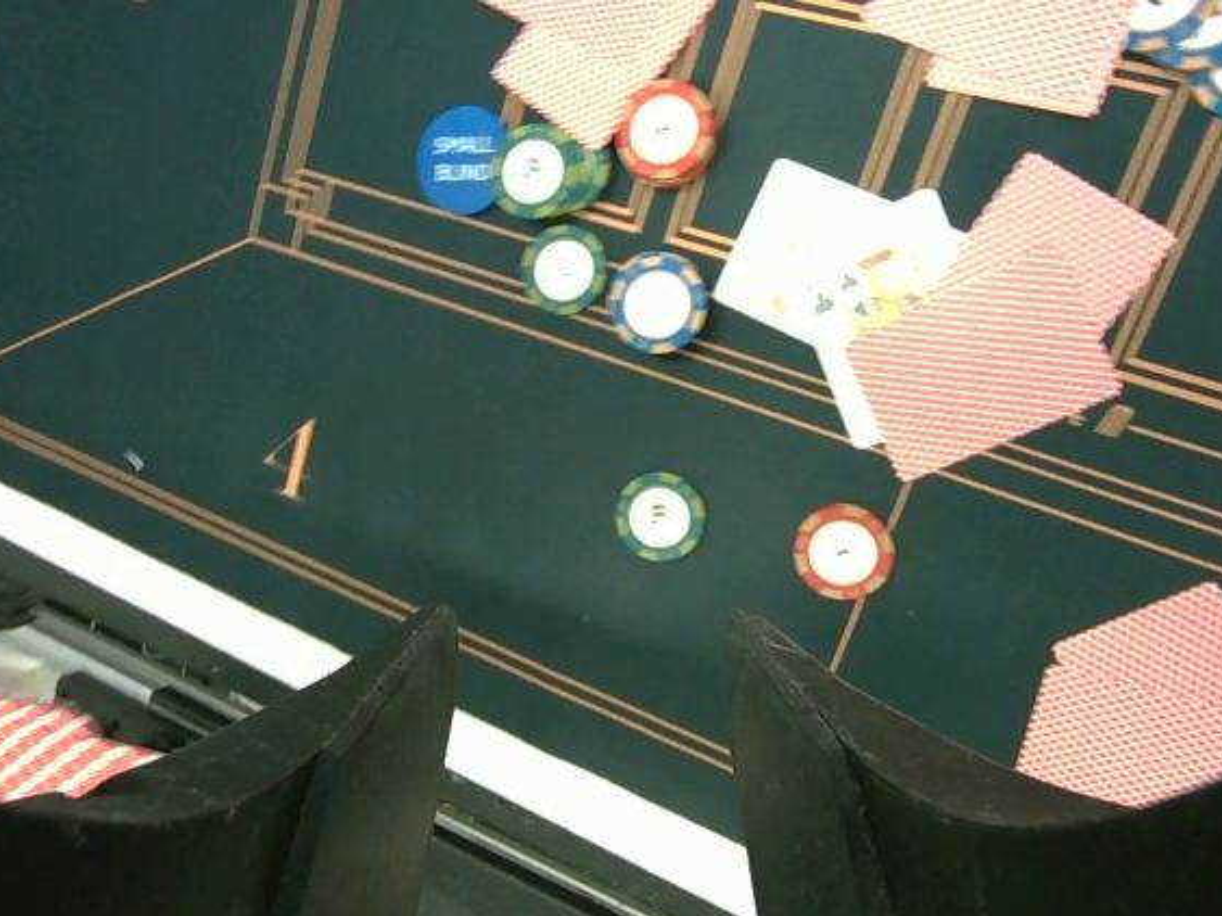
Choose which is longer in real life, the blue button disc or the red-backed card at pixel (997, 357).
The red-backed card.
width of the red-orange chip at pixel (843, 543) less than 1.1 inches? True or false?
False.
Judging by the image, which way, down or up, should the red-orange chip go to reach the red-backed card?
Up.
